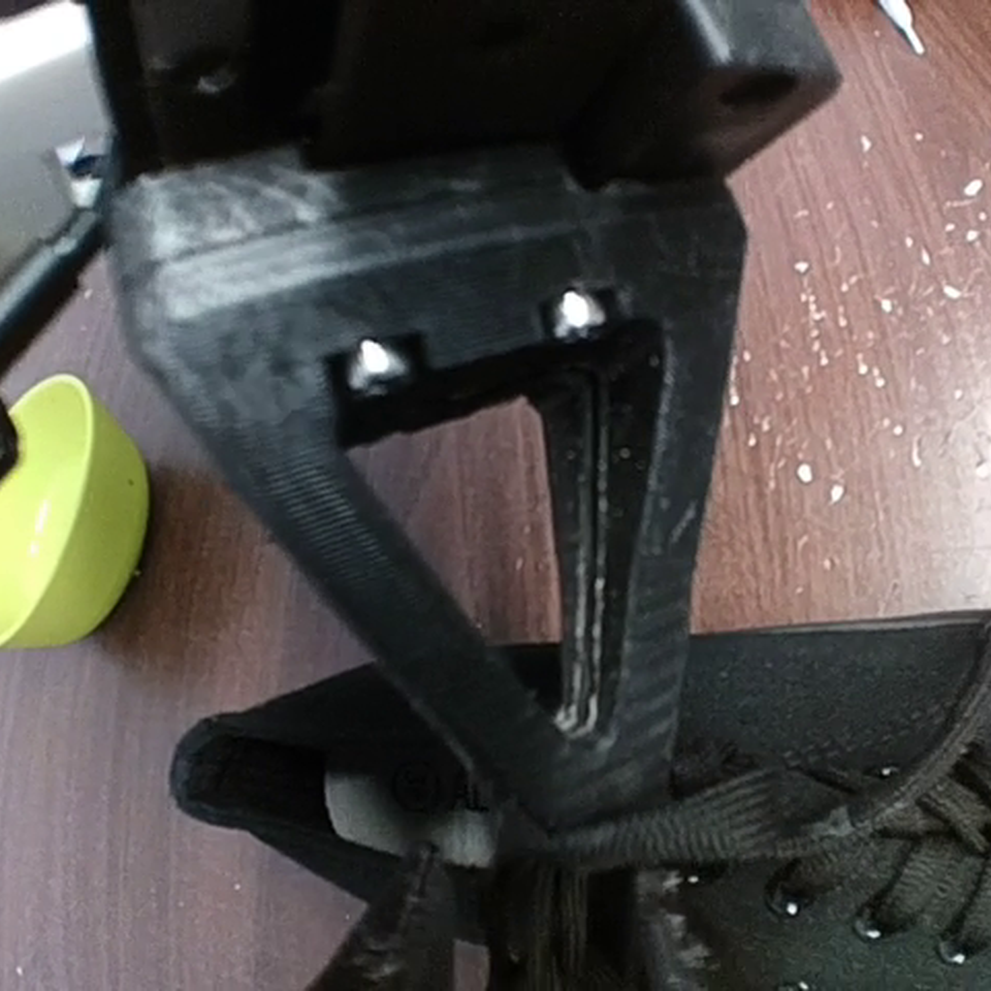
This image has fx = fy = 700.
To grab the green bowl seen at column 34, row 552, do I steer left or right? The green bowl seen at column 34, row 552 is positioned to the gripper's left.
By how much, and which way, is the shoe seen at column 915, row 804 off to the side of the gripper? The arm's lateral step to align the jaws with the shoe seen at column 915, row 804 is 61 millimeters right.
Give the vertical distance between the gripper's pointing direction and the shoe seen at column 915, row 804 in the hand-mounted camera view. The vertical component of the shoe seen at column 915, row 804's offset from the gripper axis, in the wrist image, is 6 millimeters up.
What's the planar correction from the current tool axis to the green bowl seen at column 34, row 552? To center the green bowl seen at column 34, row 552 on the tool axis, the gripper moves 227 millimeters left and 34 millimeters down.
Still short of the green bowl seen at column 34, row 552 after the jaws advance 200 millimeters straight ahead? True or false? false
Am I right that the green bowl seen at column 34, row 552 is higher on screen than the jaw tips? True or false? True.
